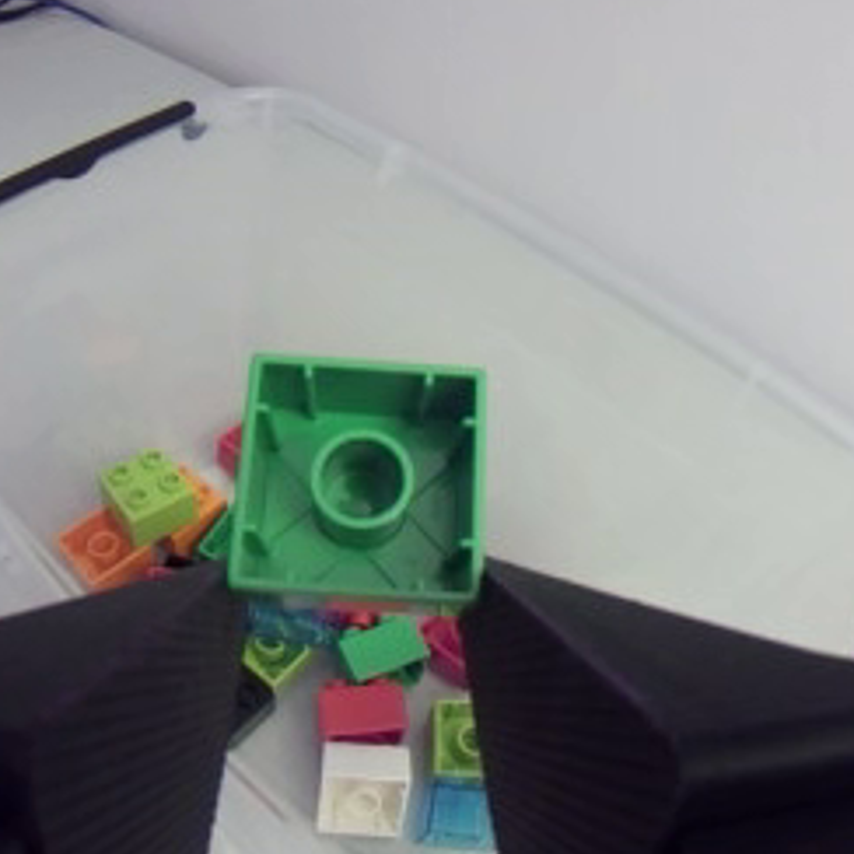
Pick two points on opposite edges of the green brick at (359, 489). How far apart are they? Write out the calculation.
Physical size ~ 3.1 cm
Opposite edges: (353, 600), (368, 363)
Apparent size = sqrt((368 - 353)**2 + (600 - 363)**2) = 237 px
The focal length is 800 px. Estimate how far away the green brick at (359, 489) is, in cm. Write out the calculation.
Depth = focal length * physical size / apparent size = 800 * 3.1 / 237 = 10.5 cm
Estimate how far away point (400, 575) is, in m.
0.101
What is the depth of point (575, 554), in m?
0.286
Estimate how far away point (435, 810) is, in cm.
25.6
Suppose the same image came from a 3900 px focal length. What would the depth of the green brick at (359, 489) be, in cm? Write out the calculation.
Depth = focal length * physical size / apparent size = 3900 * 3.1 / 237 = 51.0 cm
